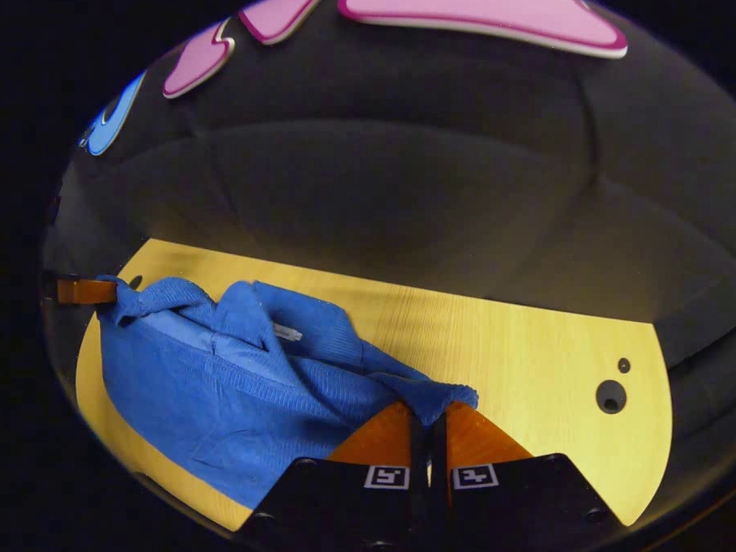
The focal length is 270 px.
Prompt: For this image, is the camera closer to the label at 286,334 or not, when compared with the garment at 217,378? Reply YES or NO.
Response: NO

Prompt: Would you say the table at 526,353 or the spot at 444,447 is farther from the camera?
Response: table at 526,353

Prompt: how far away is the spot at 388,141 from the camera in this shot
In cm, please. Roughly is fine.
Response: 15

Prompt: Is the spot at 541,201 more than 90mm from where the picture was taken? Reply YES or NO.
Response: YES

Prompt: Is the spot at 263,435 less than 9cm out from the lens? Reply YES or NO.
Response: NO

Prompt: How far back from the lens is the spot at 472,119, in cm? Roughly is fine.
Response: 12

